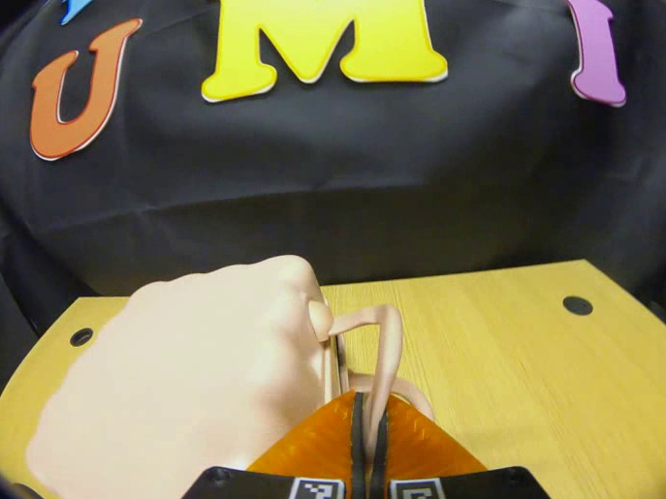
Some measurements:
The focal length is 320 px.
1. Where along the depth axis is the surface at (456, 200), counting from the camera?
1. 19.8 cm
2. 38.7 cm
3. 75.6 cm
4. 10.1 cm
2.
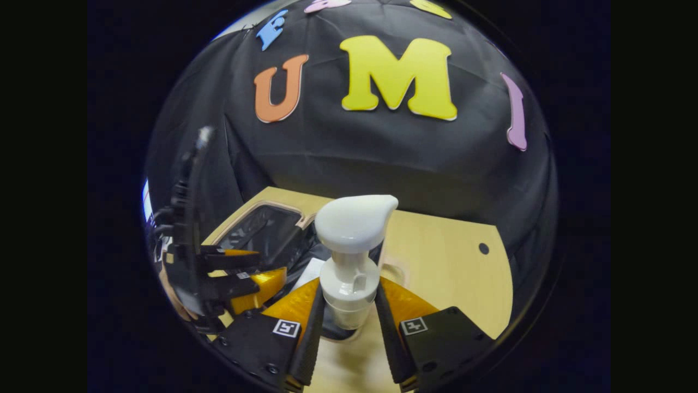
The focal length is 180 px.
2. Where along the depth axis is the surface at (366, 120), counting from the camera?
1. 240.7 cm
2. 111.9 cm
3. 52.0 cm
3.
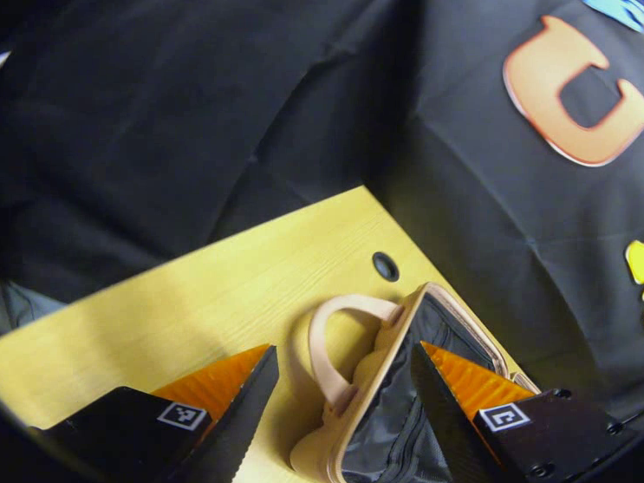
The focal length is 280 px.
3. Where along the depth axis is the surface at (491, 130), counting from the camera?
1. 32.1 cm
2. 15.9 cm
1.
